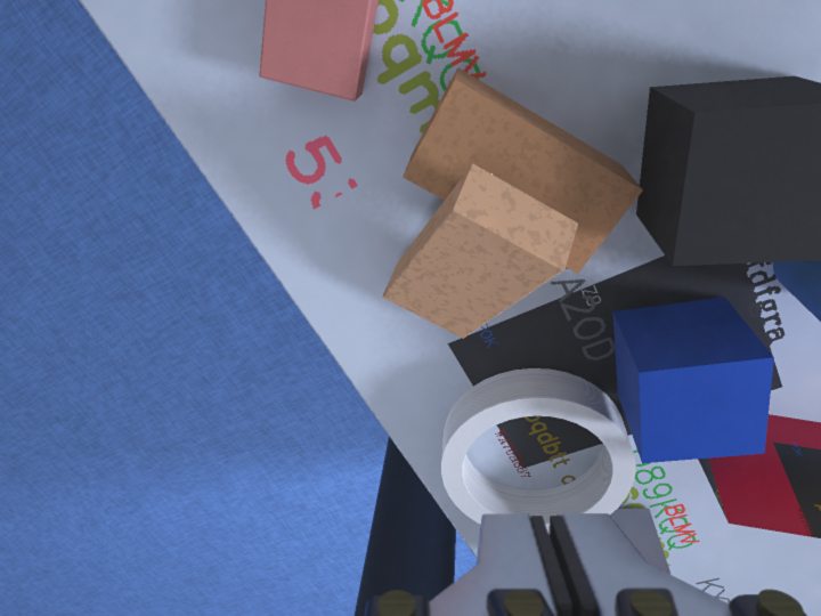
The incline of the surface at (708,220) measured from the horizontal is 0 deg.
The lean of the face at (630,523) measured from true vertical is 0 deg.
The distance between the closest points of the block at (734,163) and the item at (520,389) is 9 cm.
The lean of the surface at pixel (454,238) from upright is 54 deg.
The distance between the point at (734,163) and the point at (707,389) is 9 cm.
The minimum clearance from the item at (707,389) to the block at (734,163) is 4 cm.
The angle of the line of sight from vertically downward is 30 deg.
